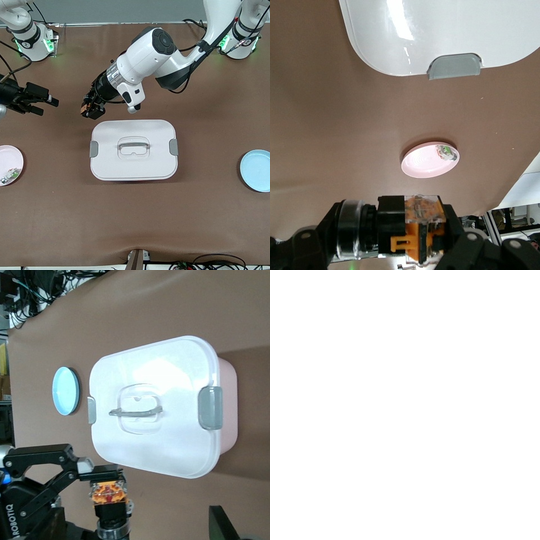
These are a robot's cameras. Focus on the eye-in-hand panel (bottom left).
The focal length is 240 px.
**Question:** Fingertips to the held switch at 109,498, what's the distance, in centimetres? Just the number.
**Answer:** 8.5

